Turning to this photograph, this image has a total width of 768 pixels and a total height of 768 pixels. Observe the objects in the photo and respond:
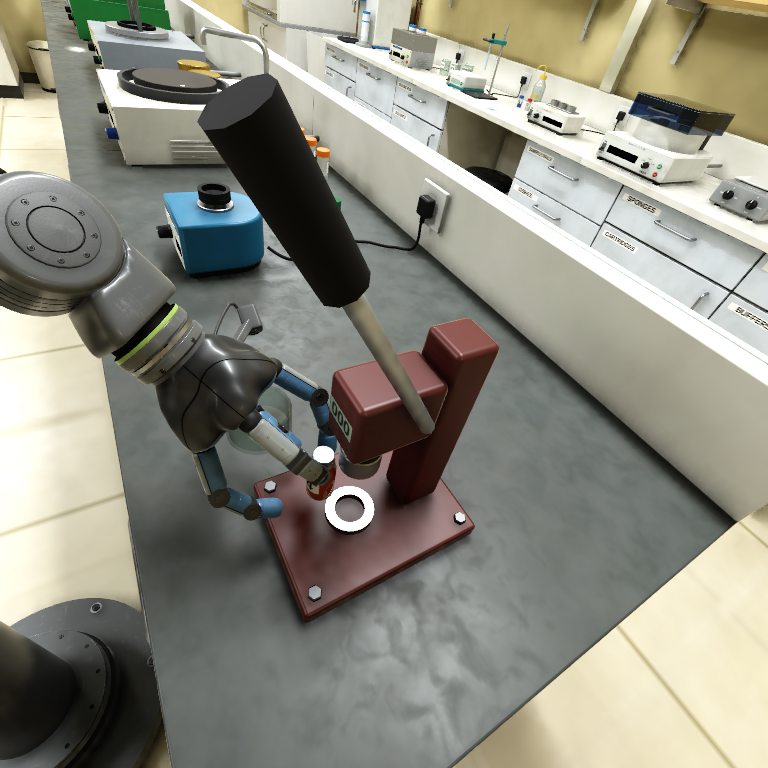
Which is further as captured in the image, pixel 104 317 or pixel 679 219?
pixel 679 219

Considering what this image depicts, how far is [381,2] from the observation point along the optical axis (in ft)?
10.522

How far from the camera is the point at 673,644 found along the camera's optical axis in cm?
129.1

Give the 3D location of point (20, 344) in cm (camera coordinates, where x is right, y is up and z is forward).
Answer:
(-153.0, 16.6, 173.5)

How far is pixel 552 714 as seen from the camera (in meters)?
1.112

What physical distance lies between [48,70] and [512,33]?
170.96 inches

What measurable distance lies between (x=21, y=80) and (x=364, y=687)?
6065 millimetres

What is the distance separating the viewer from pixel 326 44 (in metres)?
3.505

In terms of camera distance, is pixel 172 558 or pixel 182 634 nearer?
pixel 182 634

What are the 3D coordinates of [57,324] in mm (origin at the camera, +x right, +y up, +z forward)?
(-1467, 267, 1852)

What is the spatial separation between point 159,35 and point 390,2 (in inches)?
101.42

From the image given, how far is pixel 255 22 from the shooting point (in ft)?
14.770

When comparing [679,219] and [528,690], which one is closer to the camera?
[528,690]

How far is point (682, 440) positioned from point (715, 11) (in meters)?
2.481

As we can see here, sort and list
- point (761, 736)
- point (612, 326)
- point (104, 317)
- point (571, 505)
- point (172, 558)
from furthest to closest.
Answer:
point (761, 736) → point (612, 326) → point (571, 505) → point (172, 558) → point (104, 317)

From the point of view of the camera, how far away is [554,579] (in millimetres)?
443

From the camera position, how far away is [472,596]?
41.7 centimetres

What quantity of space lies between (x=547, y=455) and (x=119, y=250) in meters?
0.530

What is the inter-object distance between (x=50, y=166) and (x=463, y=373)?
12.860 ft

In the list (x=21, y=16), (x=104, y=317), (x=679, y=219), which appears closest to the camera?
(x=104, y=317)

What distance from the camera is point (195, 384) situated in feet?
0.970

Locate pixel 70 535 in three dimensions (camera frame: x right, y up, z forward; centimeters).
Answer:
(-94.2, -45.5, 123.8)

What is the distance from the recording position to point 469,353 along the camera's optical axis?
1.009 ft
